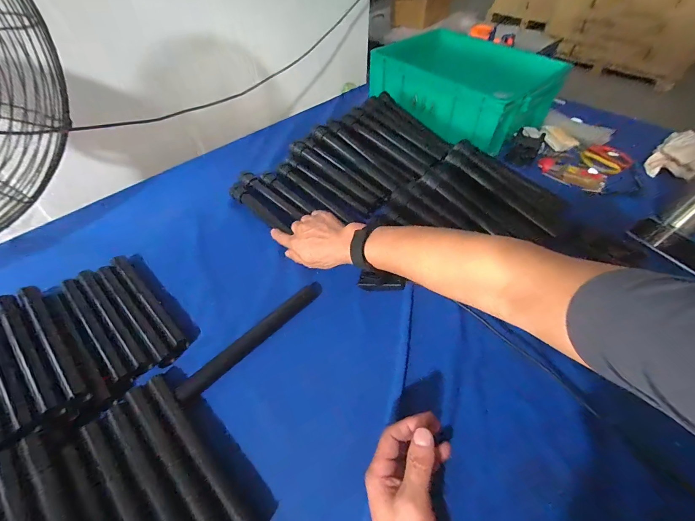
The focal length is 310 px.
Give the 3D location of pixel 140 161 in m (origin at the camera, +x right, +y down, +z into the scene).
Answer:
(-0.640, -0.306, 0.956)

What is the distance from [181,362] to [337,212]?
0.369 meters

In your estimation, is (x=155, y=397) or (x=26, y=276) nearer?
(x=155, y=397)

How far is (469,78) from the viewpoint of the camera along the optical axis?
2.926ft

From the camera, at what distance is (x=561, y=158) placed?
749 mm

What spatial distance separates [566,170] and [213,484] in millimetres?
871

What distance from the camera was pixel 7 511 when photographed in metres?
0.299

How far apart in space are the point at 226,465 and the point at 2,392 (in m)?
0.289

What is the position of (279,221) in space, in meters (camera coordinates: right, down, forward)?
(-0.129, -0.075, 0.591)

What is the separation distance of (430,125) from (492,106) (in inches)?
6.98

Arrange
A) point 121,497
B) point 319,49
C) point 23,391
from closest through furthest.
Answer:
point 121,497
point 23,391
point 319,49

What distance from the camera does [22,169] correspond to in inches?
20.03

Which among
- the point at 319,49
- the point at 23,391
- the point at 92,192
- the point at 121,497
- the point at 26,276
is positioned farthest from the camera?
the point at 319,49

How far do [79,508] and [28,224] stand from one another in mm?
815

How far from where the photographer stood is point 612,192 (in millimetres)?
672

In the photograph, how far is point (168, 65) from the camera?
88.5 centimetres

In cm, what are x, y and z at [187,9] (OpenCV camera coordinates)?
(-43.0, -67.1, 82.8)

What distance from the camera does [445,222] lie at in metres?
0.551

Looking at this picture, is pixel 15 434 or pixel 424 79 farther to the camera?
pixel 424 79

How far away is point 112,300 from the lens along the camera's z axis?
48.0 centimetres

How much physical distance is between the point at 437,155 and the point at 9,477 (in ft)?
2.504

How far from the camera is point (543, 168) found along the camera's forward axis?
28.64 inches

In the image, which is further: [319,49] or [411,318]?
[319,49]
